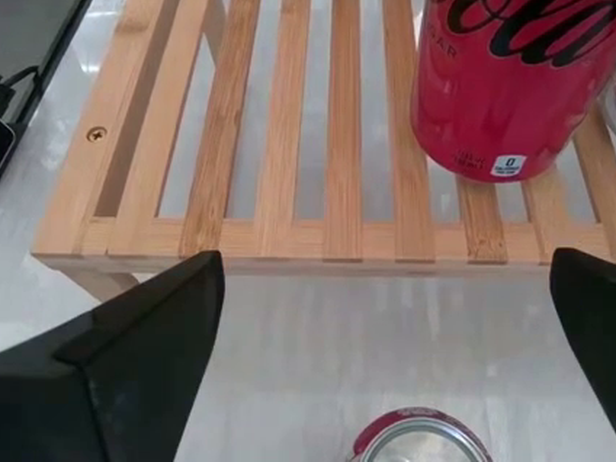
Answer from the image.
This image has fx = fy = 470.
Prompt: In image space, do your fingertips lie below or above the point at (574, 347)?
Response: The fingertips appear above the point at (574, 347) in the picture.

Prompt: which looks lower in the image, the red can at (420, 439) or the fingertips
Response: In the image, the red can at (420, 439) appears lower than the fingertips.

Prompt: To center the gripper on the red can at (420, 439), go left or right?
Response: The red can at (420, 439)? right.

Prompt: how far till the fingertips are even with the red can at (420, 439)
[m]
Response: 0.045 m along the approach axis.

